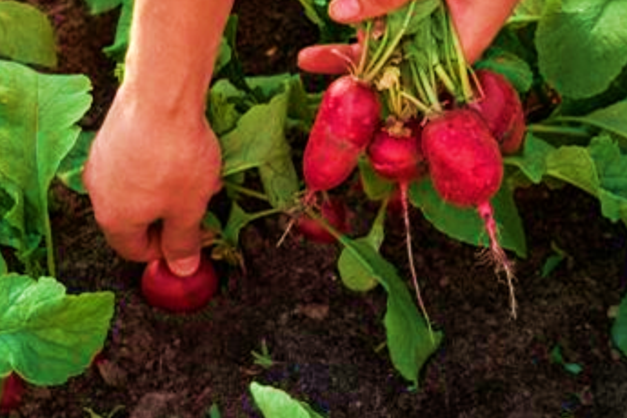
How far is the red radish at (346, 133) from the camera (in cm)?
209.0
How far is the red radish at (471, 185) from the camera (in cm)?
204.9
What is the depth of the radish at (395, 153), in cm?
212.7
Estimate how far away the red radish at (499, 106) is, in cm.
214.3
